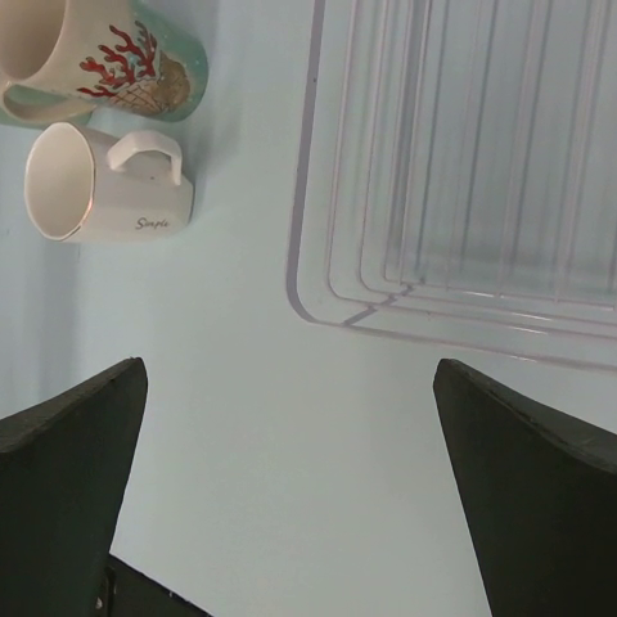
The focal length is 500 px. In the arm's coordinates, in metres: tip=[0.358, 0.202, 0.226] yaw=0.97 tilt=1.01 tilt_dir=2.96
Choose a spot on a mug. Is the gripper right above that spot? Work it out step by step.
Mug: pixel (98, 187)
Where the gripper would land: (467, 336)
Gap right in the image ≈ -0.211 m
Gap up in the image ≈ 0.101 m
Image right, in the arm's axes = (cos(yaw), sin(yaw)) = (cos(0.97), sin(0.97)) = (0.565, 0.825)
Image up, in the arm's axes = (-sin(yaw), cos(yaw)) = (-0.825, 0.565)
Move = gap right × image right + gap up × image up = -0.211 × (0.565, 0.825) + 0.101 × (-0.825, 0.565) = (-0.203, -0.117) m
New position = tip + move = (0.358, 0.202) + (-0.203, -0.117) = (0.155, 0.085) m
Length of the move = √((-0.203)² + (-0.117)²) = 0.234 m
Lined up (within 0.02 m)? 0.234 ≥ 0.02, so no
